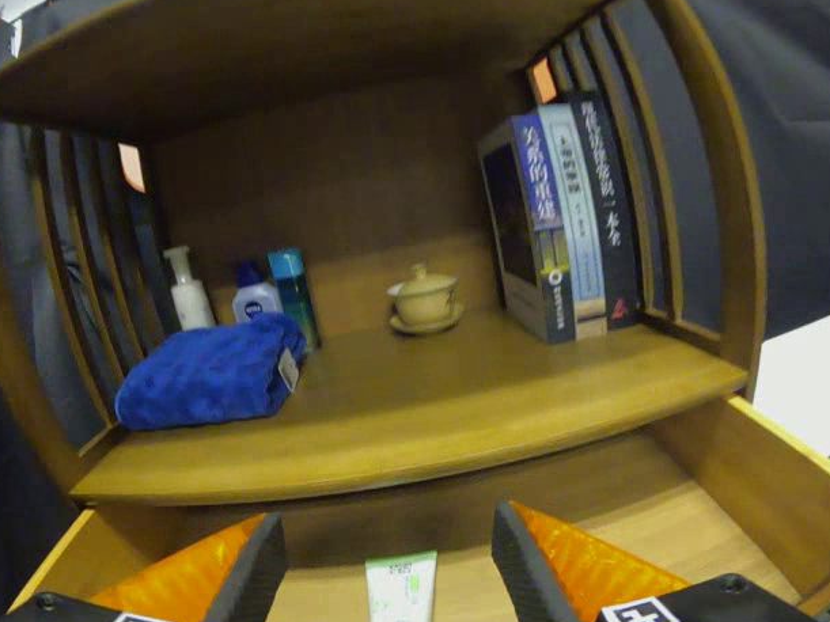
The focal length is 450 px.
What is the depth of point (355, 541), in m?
0.37
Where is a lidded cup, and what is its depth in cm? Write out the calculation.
Position in the image: (425, 299)
Edge pixels: (390, 300), (459, 300)
Size in pixels = 459 − 390 = 69 px
True size ≈ 8.5 cm
Distance from the camera = focal length × true size ÷ size in pixels = 450 × 8.5 ÷ 69 = 55.4 cm
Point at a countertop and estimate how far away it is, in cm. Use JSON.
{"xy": [440, 410], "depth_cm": 34.2}
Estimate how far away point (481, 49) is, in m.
0.43
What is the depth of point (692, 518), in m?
0.28
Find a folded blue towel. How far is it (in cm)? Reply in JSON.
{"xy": [212, 374], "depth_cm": 38.5}
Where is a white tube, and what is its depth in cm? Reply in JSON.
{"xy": [401, 621], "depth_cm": 26.2}
